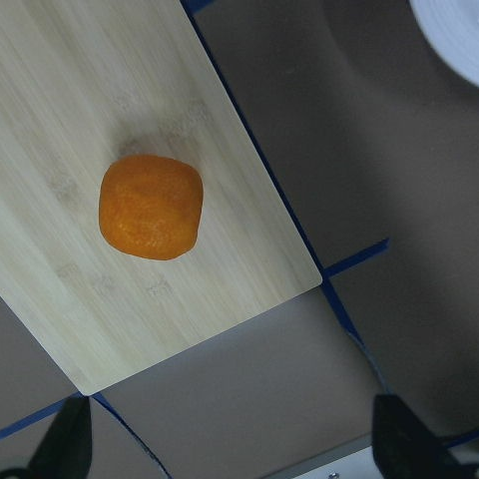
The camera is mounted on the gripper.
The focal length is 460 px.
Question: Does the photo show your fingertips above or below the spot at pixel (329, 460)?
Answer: above

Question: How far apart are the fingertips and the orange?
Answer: 13.1 cm

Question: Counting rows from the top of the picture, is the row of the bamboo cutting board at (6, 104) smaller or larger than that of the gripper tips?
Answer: smaller

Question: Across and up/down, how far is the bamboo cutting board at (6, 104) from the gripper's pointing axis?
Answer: left 13.2 cm / up 13.0 cm

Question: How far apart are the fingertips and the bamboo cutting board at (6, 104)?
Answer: 23.8 cm

